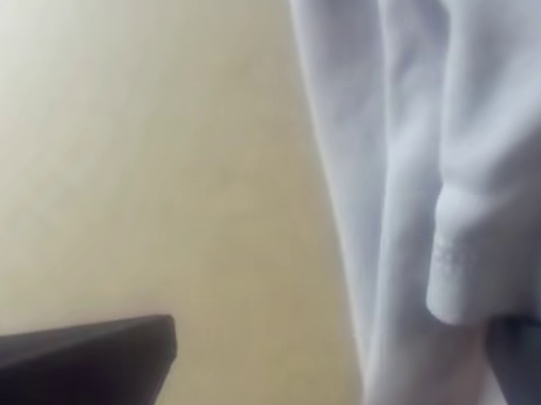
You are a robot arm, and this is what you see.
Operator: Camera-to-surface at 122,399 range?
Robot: 8.7 cm
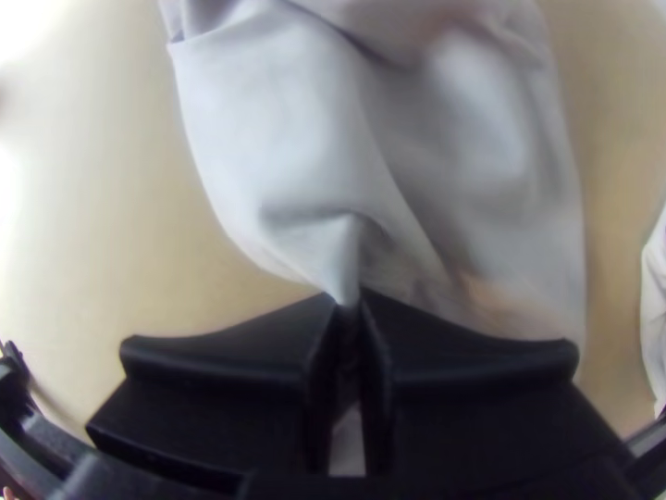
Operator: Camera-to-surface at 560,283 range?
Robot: 13.9 cm
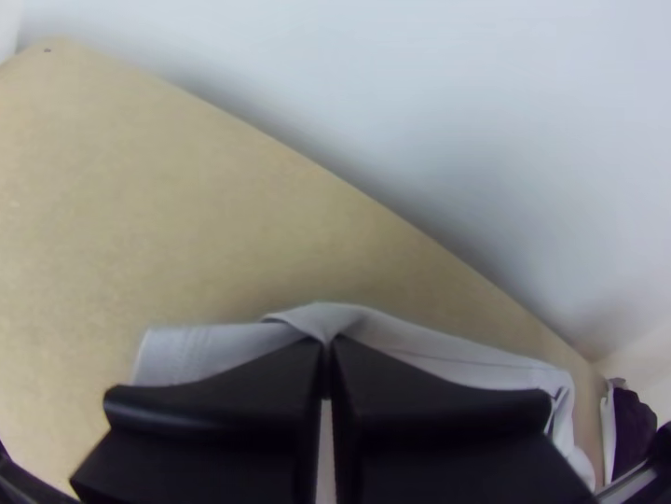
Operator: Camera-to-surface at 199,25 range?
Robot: 32.5 cm
